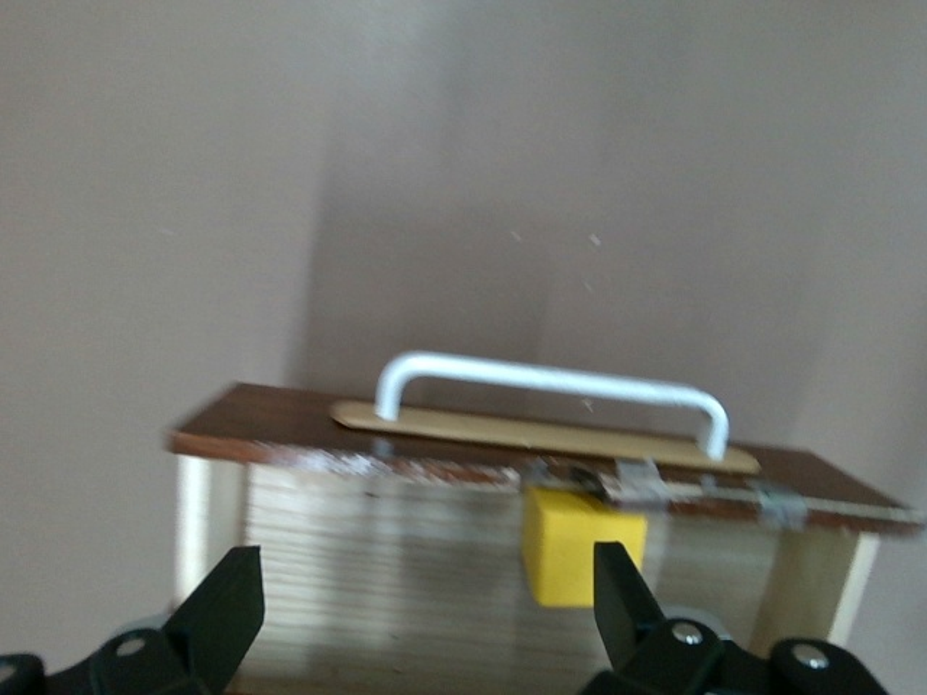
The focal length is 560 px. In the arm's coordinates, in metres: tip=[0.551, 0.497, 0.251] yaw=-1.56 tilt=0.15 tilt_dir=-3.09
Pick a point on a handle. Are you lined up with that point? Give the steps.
Handle: pixel (413, 365)
Going straight down, the gripper lands at: (438, 440)
Offset right in the image ≈ -0.011 m
Offset up in the image ≈ 0.027 m
Image right, in the arm's axes = (cos(yaw), sin(yaw)) = (cos(-1.56), sin(-1.56)) = (0.011, -1.000)
Image up, in the arm's axes = (-sin(yaw), cos(yaw)) = (1.000, 0.011)
Move = offset right × image right + offset up × image up = -0.011 × (0.011, -1.000) + 0.027 × (1.000, 0.011) = (0.027, 0.011) m
New position = tip + move = (0.551, 0.497) + (0.027, 0.011) = (0.578, 0.508) m
Length of the move = √(0.027² + 0.011²) = 0.029 m
Lined up (within 0.02 m)? 0.029 ≥ 0.02, so no
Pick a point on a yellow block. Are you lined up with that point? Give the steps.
Yellow block: pixel (565, 521)
Going straight down, the gripper lands at: (438, 440)
Offset right in the image ≈ 0.054 m
Offset up in the image ≈ -0.035 m
Image right, in the arm's axes = (cos(yaw), sin(yaw)) = (cos(-1.56), sin(-1.56)) = (0.011, -1.000)
Image up, in the arm's axes = (-sin(yaw), cos(yaw)) = (1.000, 0.011)
Move = offset right × image right + offset up × image up = 0.054 × (0.011, -1.000) + (-0.035) × (1.000, 0.011) = (-0.034, -0.054) m
New position = tip + move = (0.551, 0.497) + (-0.034, -0.054) = (0.517, 0.443) m
Length of the move = √((-0.034)² + (-0.054)²) = 0.064 m
Lined up (within 0.02 m)? 0.064 ≥ 0.02, so no
